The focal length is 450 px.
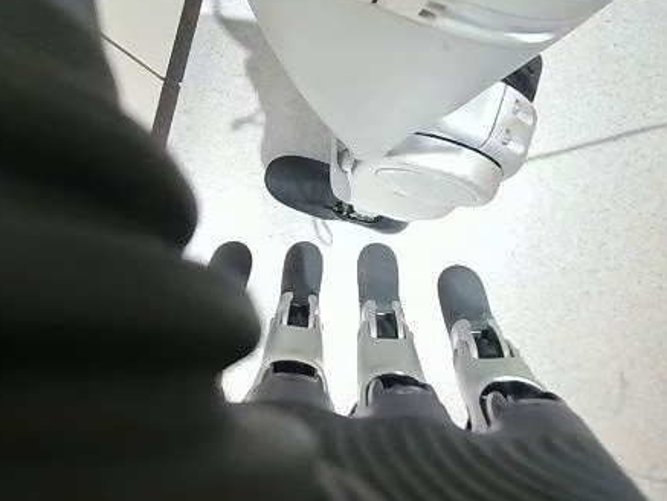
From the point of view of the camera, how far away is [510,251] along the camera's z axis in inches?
21.75

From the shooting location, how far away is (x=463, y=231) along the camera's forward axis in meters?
0.543

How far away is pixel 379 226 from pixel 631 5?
0.372 m

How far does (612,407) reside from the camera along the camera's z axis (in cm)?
56.6

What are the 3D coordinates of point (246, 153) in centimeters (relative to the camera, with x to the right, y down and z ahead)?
(-9.9, -10.9, 50.5)

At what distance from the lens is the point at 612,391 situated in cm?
56.6

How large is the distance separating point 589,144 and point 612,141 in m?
0.027

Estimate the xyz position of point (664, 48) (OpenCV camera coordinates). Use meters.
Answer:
(0.372, -0.228, 0.539)

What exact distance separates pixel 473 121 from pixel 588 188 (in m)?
0.401

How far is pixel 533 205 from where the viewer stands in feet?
1.794

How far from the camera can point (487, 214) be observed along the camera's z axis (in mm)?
545

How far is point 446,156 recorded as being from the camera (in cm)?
22.5

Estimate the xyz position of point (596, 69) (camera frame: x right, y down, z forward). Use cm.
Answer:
(29.3, -20.3, 53.3)

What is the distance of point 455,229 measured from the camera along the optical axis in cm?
54.2

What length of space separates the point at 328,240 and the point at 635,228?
0.357 metres

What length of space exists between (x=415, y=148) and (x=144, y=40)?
0.318 m

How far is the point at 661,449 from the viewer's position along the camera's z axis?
56.8 centimetres

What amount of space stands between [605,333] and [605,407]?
88mm
